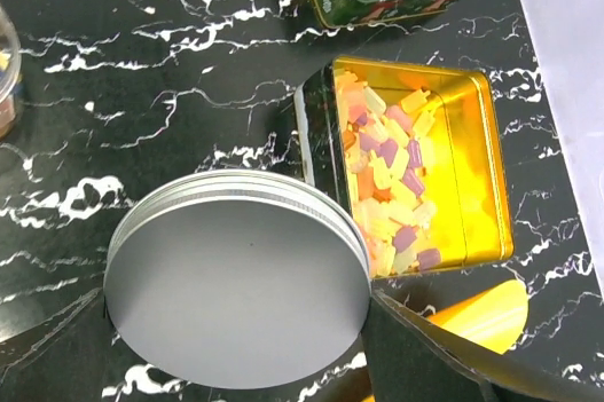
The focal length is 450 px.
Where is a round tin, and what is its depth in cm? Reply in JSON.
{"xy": [236, 283], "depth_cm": 13.4}
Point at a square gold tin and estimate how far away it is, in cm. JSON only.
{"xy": [465, 182], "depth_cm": 41.8}
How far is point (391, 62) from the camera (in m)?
0.362
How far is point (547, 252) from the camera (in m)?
0.484
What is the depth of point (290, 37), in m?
0.380
